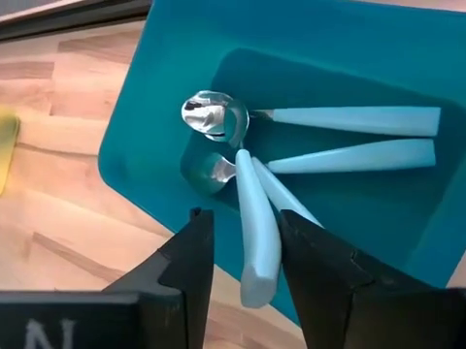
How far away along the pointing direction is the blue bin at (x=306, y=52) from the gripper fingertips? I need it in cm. 10.5 cm.
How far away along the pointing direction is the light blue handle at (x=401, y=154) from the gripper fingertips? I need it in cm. 5.6 cm.
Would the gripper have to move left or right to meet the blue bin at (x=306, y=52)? Easy: right.
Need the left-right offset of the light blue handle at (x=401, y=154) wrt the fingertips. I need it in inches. 3.1 in right, roughly.
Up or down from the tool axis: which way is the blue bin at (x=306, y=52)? Move up.
